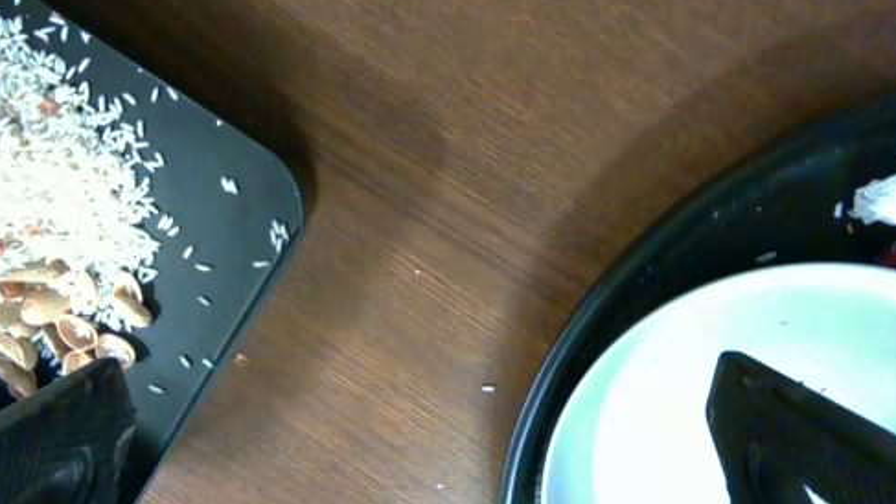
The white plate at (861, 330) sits 20.2 cm from the gripper's fingertips.
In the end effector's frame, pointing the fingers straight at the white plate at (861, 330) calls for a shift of 16.0 cm right and 7.3 cm down.
